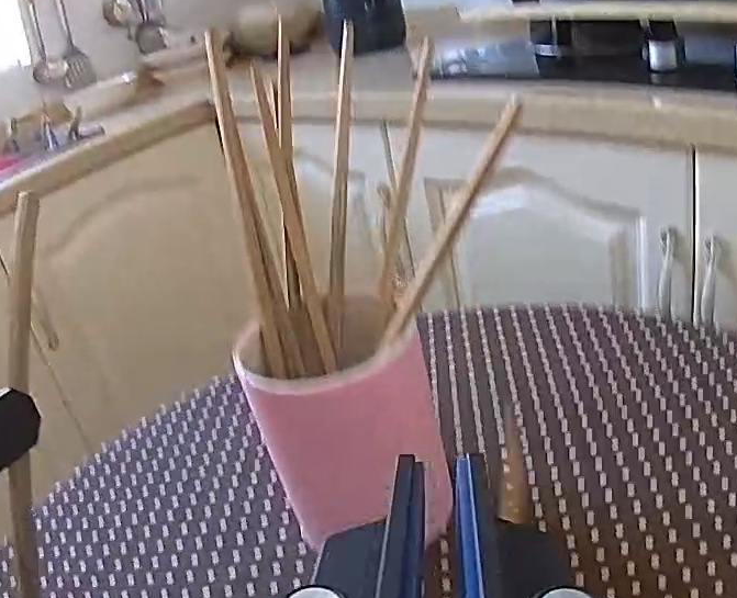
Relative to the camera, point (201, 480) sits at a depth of thirty-eight centimetres.
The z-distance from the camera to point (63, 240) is ninety-seven centimetres.
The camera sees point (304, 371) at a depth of thirty-one centimetres.
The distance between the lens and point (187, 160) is one hundred ten centimetres.
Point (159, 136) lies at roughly one hundred four centimetres from the camera.
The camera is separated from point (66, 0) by one hundred thirty-four centimetres.
